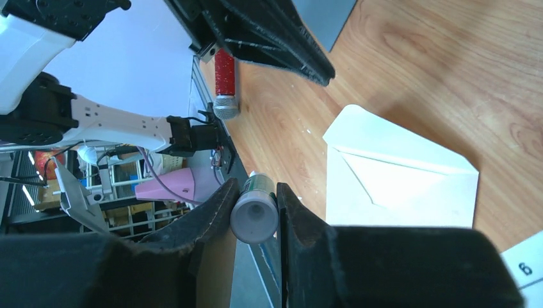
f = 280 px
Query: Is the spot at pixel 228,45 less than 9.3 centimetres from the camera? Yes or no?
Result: No.
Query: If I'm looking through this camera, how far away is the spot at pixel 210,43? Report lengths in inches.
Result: 8.2 inches.
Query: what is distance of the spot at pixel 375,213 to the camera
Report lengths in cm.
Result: 27.4 centimetres.
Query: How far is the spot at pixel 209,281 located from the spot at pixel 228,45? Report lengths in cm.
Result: 16.9 centimetres.
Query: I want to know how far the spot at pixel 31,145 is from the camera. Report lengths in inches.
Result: 15.2 inches.
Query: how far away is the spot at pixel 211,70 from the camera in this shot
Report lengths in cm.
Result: 70.1 centimetres.
